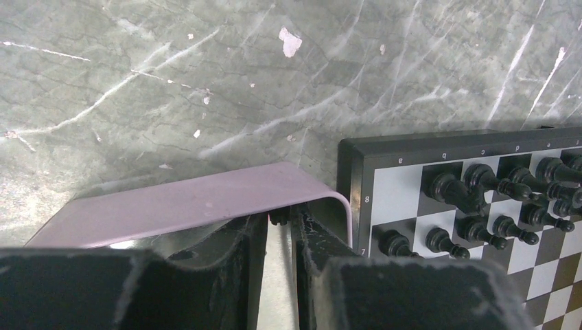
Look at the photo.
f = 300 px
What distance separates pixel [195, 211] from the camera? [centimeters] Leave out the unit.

10.6

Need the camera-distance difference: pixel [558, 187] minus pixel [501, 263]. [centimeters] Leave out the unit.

-4.4

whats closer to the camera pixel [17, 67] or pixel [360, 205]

pixel [17, 67]

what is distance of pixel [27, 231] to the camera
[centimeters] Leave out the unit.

12.3

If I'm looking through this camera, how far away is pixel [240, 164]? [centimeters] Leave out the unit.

14.8

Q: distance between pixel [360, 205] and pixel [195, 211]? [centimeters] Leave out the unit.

9.0

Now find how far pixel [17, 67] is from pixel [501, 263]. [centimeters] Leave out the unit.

30.0

